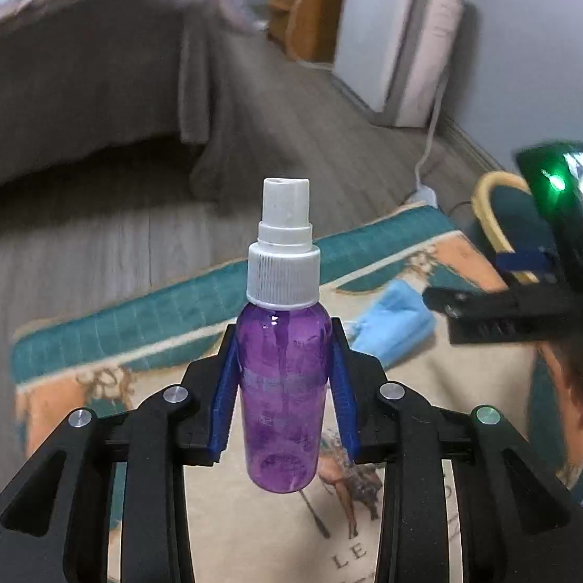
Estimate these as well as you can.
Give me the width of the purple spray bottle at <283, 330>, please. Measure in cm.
Looks like 3.0 centimetres.
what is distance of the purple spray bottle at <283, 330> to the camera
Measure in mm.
Its depth is about 96 millimetres.
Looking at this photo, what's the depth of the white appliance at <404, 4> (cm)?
Close to 67.6 centimetres.
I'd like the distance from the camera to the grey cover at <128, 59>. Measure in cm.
45.9 centimetres from the camera.
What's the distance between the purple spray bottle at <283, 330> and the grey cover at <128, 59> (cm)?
I get 59.0 centimetres.
